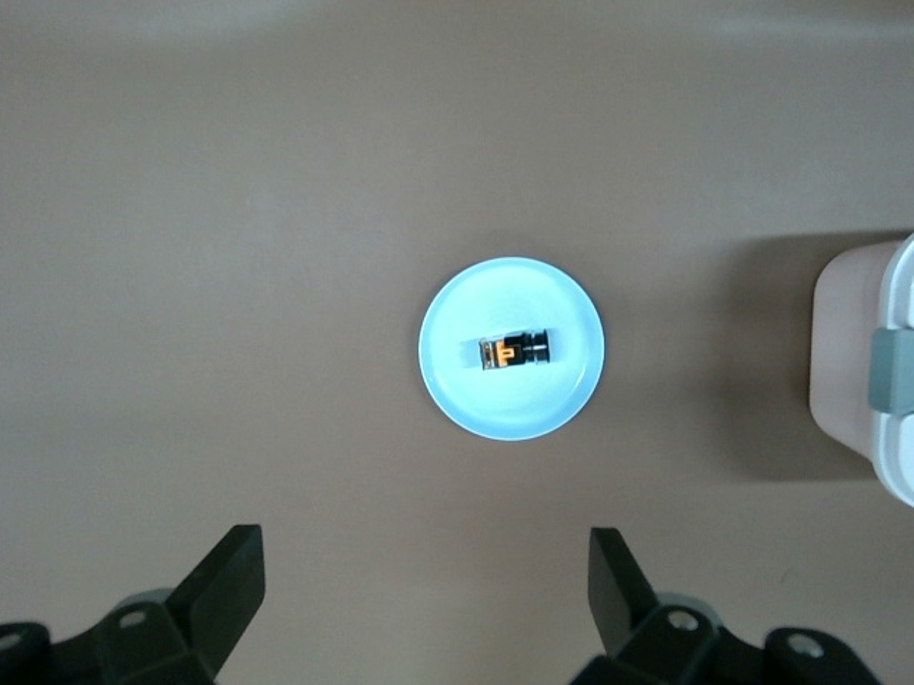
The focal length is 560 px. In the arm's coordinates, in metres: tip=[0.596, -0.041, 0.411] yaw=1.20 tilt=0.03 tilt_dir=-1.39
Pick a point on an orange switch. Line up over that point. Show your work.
Orange switch: at (514, 348)
Spot straight below the gripper: (462, 367)
Error right in the image ≈ 0.051 m
Error up in the image ≈ 0.023 m
Image right, in the arm's axes = (cos(yaw), sin(yaw)) = (cos(1.20), sin(1.20)) = (0.362, 0.932)
Image up, in the arm's axes = (-sin(yaw), cos(yaw)) = (-0.932, 0.362)
Move = error right × image right + error up × image up = 0.051 × (0.362, 0.932) + 0.023 × (-0.932, 0.362) = (-0.003, 0.056) m
New position = tip + move = (0.596, -0.041) + (-0.003, 0.056) = (0.593, 0.015) m
Distance to move = √((-0.003)² + 0.056²) = 0.056 m
Lined up to begin with (within 0.02 m)? 0.056 ≥ 0.02, so no
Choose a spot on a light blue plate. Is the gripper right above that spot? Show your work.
Light blue plate: at (471, 393)
Spot straight below the gripper: (462, 367)
Error right in the image ≈ 0.009 m
Error up in the image ≈ -0.026 m
Image right, in the arm's axes = (cos(yaw), sin(yaw)) = (cos(1.20), sin(1.20)) = (0.362, 0.932)
Image up, in the arm's axes = (-sin(yaw), cos(yaw)) = (-0.932, 0.362)
Move = error right × image right + error up × image up = 0.009 × (0.362, 0.932) + (-0.026) × (-0.932, 0.362) = (0.027, -0.001) m
New position = tip + move = (0.596, -0.041) + (0.027, -0.001) = (0.623, -0.042) m
Distance to move = √(0.027² + (-0.001)²) = 0.027 m
Lined up (within 0.02 m)? 0.027 ≥ 0.02, so no
